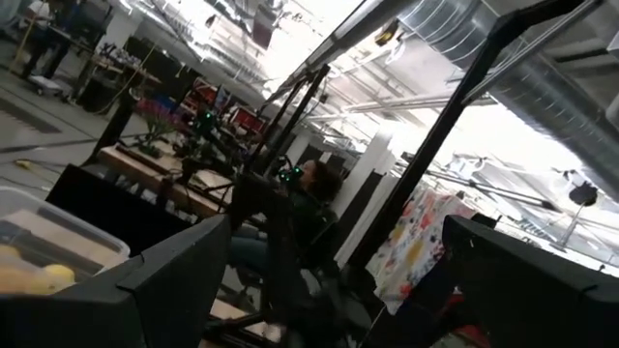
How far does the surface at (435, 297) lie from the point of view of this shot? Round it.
264 cm
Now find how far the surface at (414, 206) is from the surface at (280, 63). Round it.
329 cm
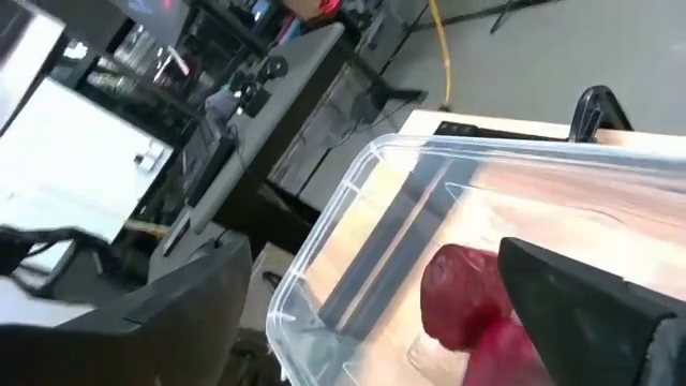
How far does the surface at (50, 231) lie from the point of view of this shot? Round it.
44 cm
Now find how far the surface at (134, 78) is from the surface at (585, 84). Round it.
307 cm
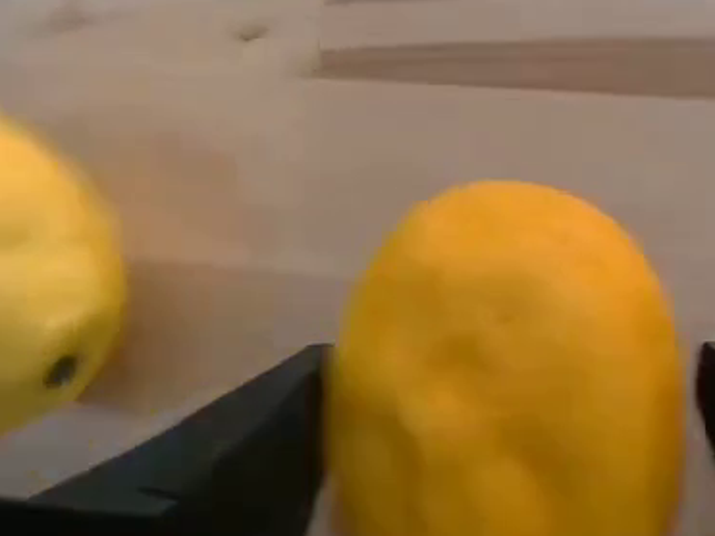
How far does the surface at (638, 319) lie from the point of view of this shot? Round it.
8 cm
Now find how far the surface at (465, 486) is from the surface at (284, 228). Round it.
8 cm
